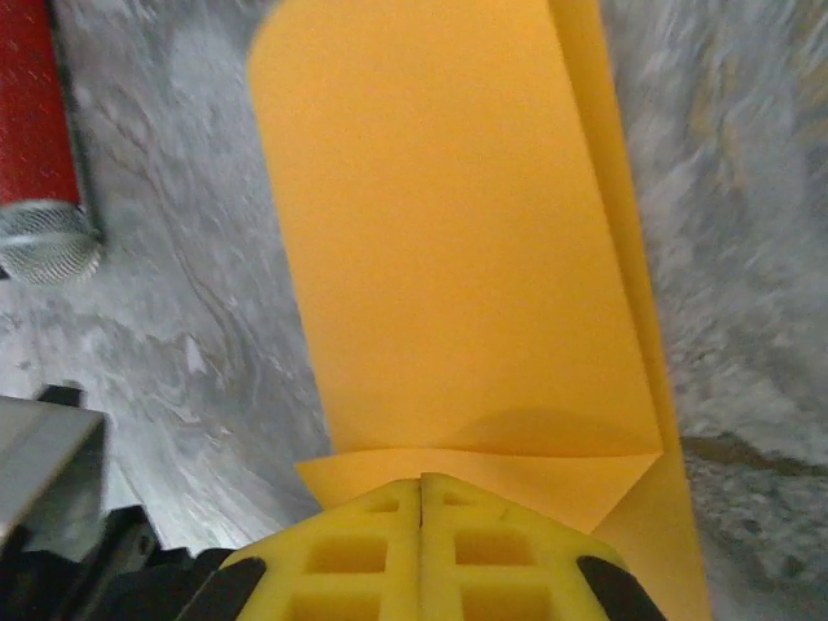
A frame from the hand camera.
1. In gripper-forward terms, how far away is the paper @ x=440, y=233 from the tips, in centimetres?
2.6 cm ahead.
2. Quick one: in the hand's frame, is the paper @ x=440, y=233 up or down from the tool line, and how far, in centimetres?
You'd move 4.4 cm up.
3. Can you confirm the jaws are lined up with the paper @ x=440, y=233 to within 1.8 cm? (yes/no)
no
